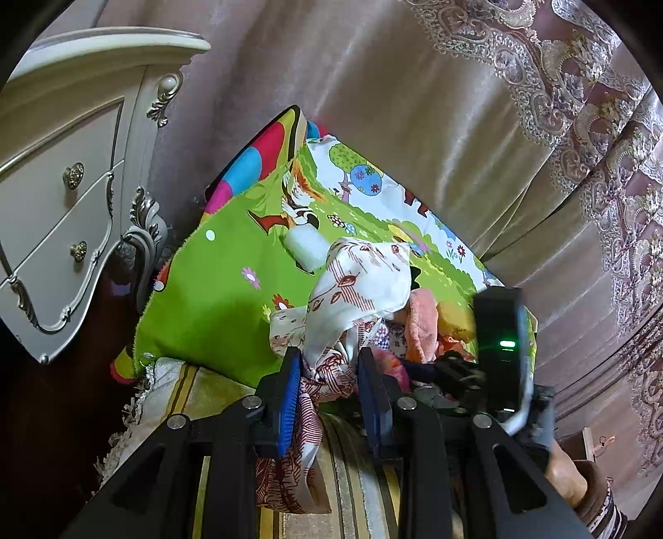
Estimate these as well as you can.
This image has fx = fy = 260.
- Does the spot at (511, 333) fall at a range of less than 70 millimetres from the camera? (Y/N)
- N.
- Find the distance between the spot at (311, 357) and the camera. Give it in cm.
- 11.6 centimetres.
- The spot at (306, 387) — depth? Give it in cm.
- 11.4 centimetres.
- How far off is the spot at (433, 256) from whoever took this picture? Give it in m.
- 0.670 metres.
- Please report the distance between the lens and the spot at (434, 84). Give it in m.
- 0.411 metres.
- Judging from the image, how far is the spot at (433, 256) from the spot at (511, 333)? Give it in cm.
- 62.0 centimetres.
